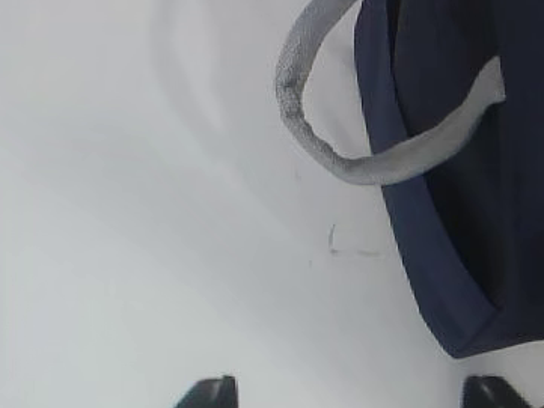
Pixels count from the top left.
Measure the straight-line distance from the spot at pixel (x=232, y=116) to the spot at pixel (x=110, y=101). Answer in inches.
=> About 3.2 inches
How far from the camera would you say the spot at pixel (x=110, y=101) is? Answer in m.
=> About 0.513 meters
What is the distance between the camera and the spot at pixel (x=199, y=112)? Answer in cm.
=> About 50.8 centimeters
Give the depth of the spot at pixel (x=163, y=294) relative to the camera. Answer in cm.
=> About 46.9 centimeters
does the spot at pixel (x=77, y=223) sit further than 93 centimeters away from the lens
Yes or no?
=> No
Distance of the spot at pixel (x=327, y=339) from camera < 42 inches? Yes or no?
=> Yes
